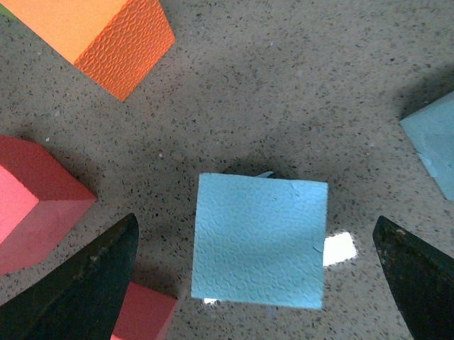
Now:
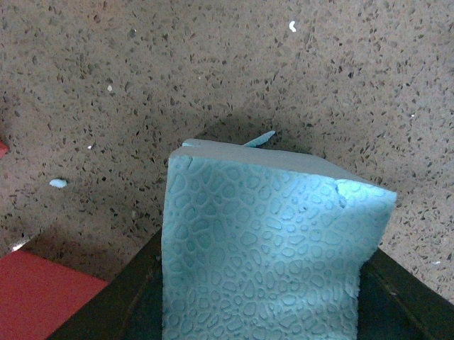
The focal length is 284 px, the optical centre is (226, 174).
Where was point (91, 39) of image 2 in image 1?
[149, 127]
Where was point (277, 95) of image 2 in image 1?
[269, 149]
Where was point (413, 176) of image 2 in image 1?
[378, 196]
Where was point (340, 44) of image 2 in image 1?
[307, 113]
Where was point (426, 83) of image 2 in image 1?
[372, 131]
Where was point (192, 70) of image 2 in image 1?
[212, 139]
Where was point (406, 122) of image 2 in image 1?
[363, 159]
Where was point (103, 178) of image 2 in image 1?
[156, 214]
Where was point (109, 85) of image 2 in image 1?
[160, 153]
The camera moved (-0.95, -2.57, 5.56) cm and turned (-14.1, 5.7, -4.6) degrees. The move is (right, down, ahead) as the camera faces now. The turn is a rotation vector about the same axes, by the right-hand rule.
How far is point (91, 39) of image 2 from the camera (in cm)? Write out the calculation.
In image 1: (149, 127)
Lens distortion: small
With the camera's turn undone = (149, 127) rotated by (14.1, -5.7, 4.6) degrees = (118, 39)
Parallax in x = 118 − 91 = 27 px
Pixels from centre = 118 − 226 = -108 px
Depth = (focal length × move right − pixels from centre × move ahead) / parallax = (284 × (-0.95) − (-108) × 5.56) / 27 = (-269.8 − (-600.48)) / 27 = 330.68 / 27 = 12.2 cm
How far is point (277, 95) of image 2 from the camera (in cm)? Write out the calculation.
In image 1: (269, 149)
Lens distortion: small
With the camera's turn undone = (269, 149) rotated by (14.1, -5.7, 4.6) degrees = (247, 79)
Parallax in x = 247 − 277 = -30 px
Pixels from centre = 247 − 226 = 21 px
Depth = (focal length × move right − pixels from centre × move ahead) / parallax = (284 × (-0.95) − 21 × 5.56) / (-30) = (-269.8 − 116.76) / (-30) = -386.56 / (-30) = 12.9 cm
